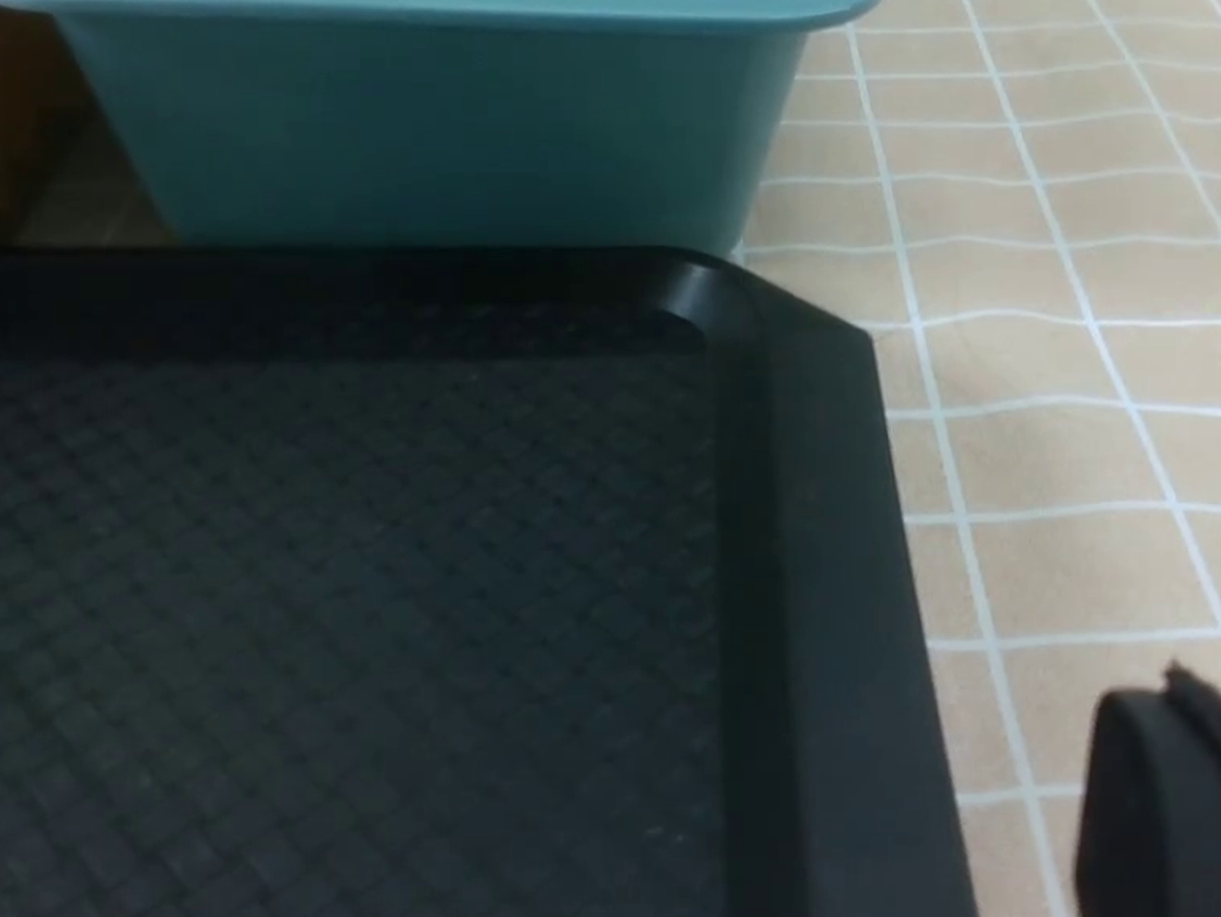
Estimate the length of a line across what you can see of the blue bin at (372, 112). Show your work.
Physical size ~ 18.0 cm
Edges: (64, 34), (807, 34)
Size in the image = 807 - 64 = 743 px
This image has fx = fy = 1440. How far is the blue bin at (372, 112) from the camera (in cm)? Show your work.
Distance from the camera = focal length * physical size / size in the image = 1440 * 18.0 / 743 = 34.9 cm
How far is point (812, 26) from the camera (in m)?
0.347
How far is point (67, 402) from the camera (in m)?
0.368
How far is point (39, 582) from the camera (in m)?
0.317
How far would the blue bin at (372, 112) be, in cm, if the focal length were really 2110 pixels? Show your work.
Distance from the camera = focal length * physical size / size in the image = 2110 * 18.0 / 743 = 51.1 cm
